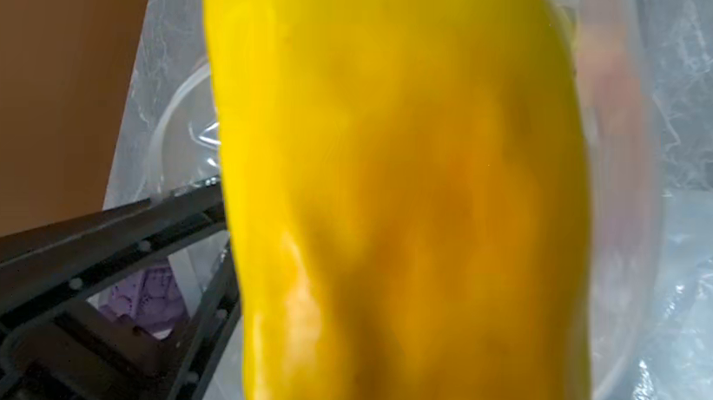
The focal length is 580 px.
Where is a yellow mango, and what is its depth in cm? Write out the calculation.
Pixel: (402, 136)
Opposite edges: (240, 280), (588, 241)
Span in the image = sqrt((588 - 240)**2 + (280 - 241)**2) = 350 px
Physical span ~ 4.1 cm
Distance = focal length * physical span / span in the image = 580 * 4.1 / 350 = 6.8 cm
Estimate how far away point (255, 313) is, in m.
0.066
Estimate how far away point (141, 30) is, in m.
0.603
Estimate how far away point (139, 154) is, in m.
0.550
